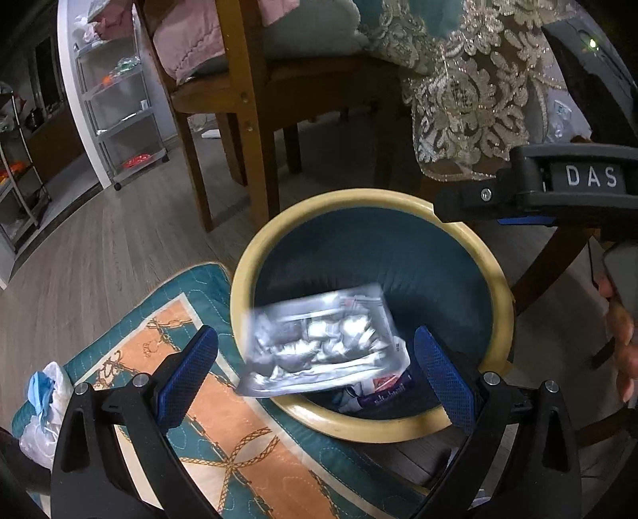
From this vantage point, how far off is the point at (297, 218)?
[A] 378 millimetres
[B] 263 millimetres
[B]
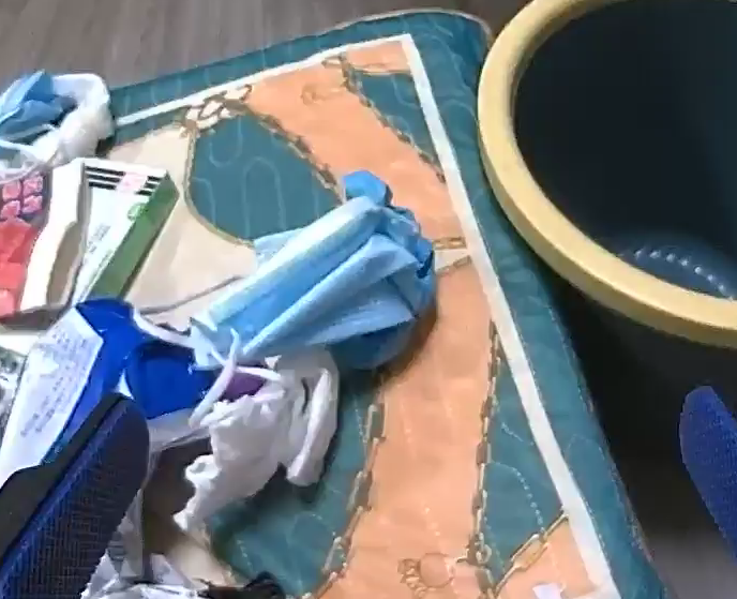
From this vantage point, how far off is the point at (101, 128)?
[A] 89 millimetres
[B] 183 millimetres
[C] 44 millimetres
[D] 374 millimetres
[D]
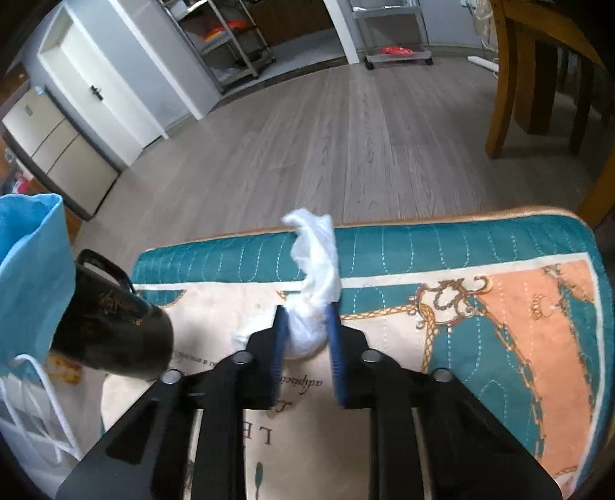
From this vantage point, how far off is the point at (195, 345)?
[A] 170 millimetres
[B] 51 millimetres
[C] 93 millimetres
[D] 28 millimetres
[A]
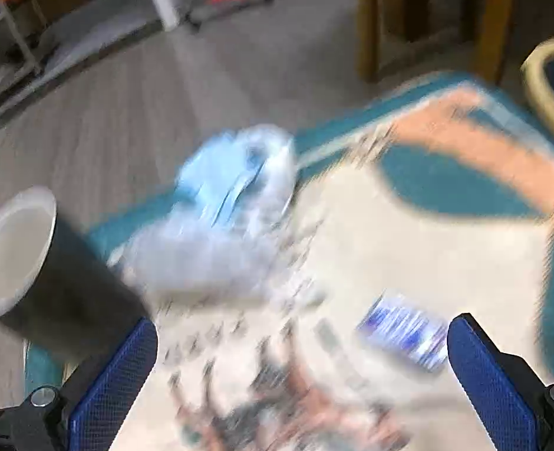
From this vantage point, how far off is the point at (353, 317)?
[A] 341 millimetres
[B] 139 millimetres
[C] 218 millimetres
[C]
